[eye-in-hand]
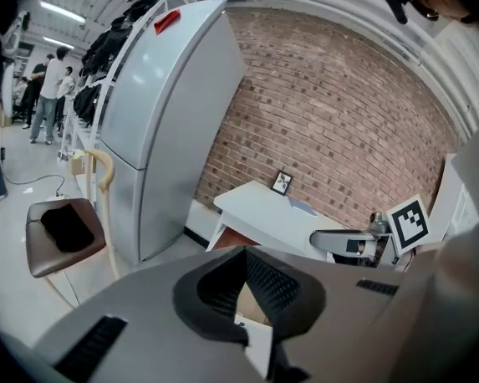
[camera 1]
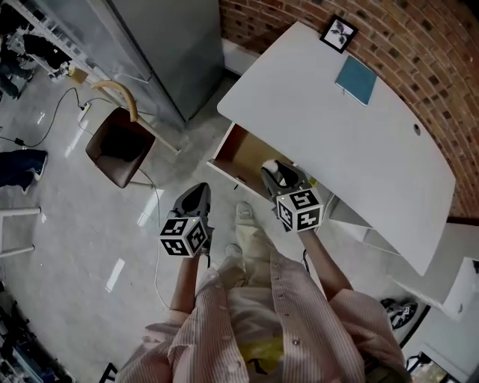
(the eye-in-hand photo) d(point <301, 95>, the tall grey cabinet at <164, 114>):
0.872m.
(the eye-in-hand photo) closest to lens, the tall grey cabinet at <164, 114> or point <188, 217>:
The tall grey cabinet at <164, 114>.
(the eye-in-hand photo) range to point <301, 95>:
0.700m.
